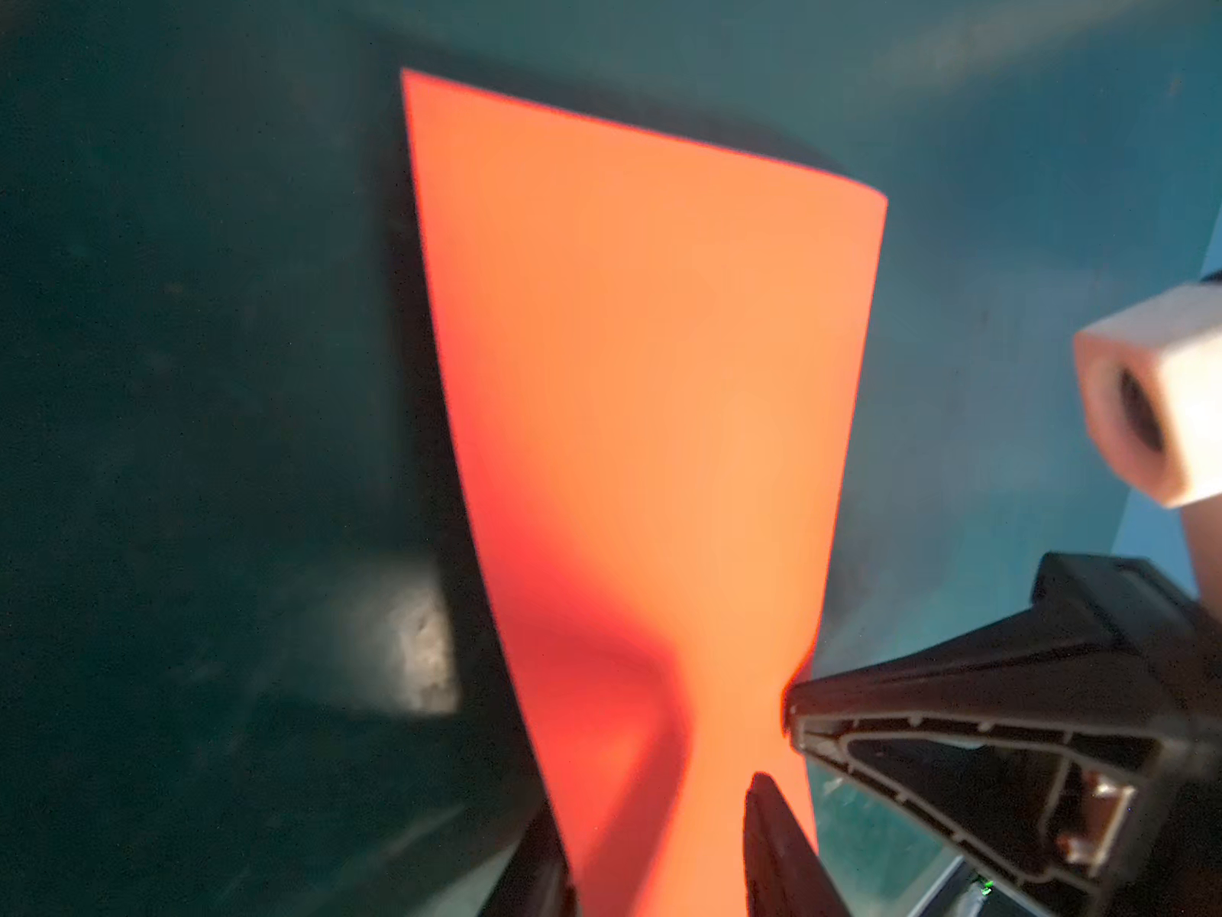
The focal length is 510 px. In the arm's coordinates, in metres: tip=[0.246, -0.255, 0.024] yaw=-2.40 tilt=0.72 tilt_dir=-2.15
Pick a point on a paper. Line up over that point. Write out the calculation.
Paper: pixel (636, 398)
Going straight down, the gripper lands at: (642, 765)
Error right in the image ≈ 0.001 m
Error up in the image ≈ 0.065 m
Image right, in the arm's axes = (cos(yaw), sin(yaw)) = (cos(-2.40), sin(-2.40)) = (-0.737, -0.675)
Image up, in the arm's axes = (-sin(yaw), cos(yaw)) = (0.675, -0.737)
Move = error right × image right + error up × image up = 0.001 × (-0.737, -0.675) + 0.065 × (0.675, -0.737) = (0.043, -0.049) m
Target = tip + move = (0.246, -0.255) + (0.043, -0.049) = (0.289, -0.304) m
Length of the move = √(0.043² + (-0.049)²) = 0.065 m
Lined up already (within 0.02 m)? 0.065 ≥ 0.02, so no
